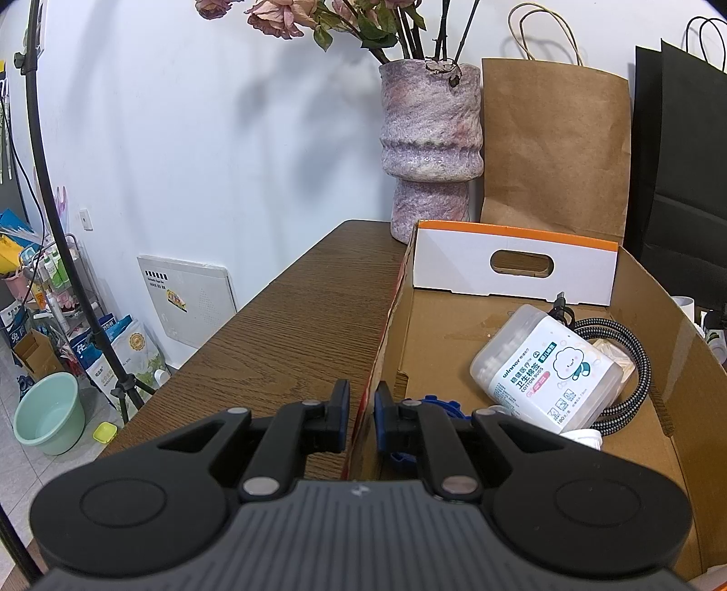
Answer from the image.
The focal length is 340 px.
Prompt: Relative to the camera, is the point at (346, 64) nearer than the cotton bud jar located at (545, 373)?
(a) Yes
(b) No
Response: (b)

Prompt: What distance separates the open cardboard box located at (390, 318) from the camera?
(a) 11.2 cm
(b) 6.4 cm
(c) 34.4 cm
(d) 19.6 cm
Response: (d)

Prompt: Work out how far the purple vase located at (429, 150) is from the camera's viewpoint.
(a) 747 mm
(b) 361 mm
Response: (b)

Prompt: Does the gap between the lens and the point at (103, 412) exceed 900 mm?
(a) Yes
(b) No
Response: (a)

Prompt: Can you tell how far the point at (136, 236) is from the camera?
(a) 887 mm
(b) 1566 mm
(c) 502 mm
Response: (a)

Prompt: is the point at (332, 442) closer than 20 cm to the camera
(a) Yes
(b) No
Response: (a)

